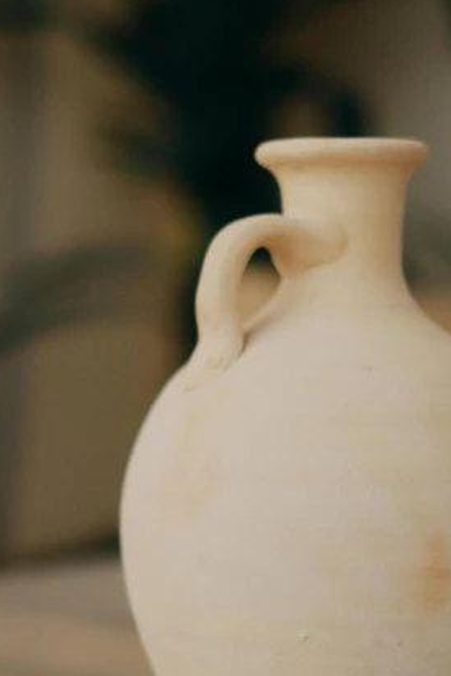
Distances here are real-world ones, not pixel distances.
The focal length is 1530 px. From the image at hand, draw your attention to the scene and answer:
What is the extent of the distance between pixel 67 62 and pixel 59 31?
7 cm

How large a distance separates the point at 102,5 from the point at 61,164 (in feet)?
1.08

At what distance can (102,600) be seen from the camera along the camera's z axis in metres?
1.15

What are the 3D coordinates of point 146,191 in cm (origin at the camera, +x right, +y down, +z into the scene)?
(-16, -30, 309)

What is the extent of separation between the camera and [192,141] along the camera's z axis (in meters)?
2.37

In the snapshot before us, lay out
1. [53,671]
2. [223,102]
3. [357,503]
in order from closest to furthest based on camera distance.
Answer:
[357,503] < [53,671] < [223,102]

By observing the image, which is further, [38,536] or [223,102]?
[38,536]

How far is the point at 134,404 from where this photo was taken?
10.1 feet

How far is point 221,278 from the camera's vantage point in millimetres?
605

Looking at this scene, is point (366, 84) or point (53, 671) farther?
point (366, 84)

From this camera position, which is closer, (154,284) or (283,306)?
(283,306)

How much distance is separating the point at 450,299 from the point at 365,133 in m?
0.76

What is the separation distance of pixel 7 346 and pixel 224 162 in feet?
1.57

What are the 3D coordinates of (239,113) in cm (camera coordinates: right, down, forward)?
(2, -36, 241)

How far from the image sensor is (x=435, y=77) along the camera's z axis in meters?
2.76

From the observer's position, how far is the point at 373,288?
0.61m

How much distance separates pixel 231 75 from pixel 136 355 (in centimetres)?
81

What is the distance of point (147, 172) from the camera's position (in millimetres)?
2451

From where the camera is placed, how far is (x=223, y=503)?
1.84 ft

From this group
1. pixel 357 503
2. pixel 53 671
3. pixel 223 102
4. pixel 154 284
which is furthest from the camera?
pixel 154 284

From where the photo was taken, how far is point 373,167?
62 cm

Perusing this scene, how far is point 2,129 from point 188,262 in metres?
0.56

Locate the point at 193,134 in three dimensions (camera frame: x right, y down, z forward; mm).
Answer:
(-50, -317, 2375)
